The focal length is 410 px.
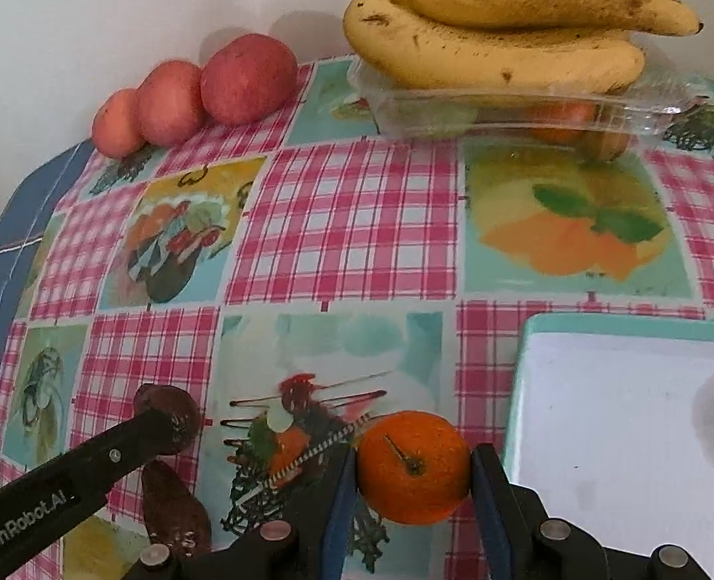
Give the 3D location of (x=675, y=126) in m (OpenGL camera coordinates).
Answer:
(0.219, 0.131, -0.205)

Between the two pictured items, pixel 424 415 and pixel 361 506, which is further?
pixel 361 506

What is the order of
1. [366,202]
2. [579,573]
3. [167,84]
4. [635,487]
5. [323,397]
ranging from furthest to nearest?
[167,84] > [366,202] > [323,397] > [635,487] > [579,573]

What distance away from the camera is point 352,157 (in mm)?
246

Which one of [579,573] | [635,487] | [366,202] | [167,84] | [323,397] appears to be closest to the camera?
[579,573]

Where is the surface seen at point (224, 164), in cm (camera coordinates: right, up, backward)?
(-9.9, 9.5, -28.0)

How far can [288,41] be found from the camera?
12.63 inches

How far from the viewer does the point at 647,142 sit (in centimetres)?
20.1

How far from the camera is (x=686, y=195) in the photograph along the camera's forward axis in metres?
0.172

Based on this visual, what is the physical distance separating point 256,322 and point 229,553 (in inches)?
5.58

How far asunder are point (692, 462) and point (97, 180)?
1.674 feet

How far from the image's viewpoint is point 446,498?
101 millimetres

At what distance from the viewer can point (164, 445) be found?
14.9 centimetres

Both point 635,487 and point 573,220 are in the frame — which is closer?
point 635,487

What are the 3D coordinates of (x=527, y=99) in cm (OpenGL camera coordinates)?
(7.6, 9.4, -16.4)

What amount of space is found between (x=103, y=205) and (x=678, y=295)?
0.425 metres

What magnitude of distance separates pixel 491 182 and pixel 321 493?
17.9 centimetres

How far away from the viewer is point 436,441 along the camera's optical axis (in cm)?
10.7

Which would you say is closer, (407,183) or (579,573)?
(579,573)

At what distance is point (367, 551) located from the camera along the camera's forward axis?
138 millimetres

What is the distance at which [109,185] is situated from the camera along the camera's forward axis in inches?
12.92

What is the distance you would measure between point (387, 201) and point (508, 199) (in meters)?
0.064

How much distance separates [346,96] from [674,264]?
9.84 inches
